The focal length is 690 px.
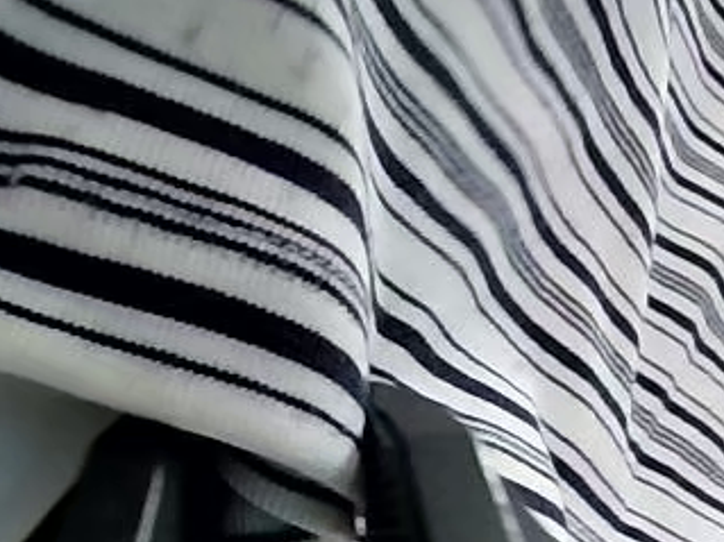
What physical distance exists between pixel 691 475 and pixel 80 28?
219 mm

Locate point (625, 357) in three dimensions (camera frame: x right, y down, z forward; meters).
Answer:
(0.063, 0.021, 0.172)

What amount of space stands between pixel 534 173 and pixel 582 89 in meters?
0.021

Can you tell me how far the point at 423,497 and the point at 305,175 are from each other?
37mm

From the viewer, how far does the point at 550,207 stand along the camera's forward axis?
148mm

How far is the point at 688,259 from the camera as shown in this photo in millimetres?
220

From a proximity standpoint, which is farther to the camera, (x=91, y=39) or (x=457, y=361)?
(x=457, y=361)

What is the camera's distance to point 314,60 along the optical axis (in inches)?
3.13

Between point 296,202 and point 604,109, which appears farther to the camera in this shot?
point 604,109

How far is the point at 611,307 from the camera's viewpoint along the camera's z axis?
16.6 cm

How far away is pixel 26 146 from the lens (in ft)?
0.229

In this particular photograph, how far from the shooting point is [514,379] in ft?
0.455

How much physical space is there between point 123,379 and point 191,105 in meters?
0.030

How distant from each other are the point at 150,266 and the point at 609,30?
0.119 metres

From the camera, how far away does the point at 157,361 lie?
2.72 inches

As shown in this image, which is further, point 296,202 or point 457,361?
point 457,361

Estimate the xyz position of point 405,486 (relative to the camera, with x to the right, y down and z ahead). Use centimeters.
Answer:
(0.4, 2.0, 6.4)

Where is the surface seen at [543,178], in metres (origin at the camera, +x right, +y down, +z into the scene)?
(0.036, -0.018, 0.147)

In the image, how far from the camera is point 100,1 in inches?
2.87

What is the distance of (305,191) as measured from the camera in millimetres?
77
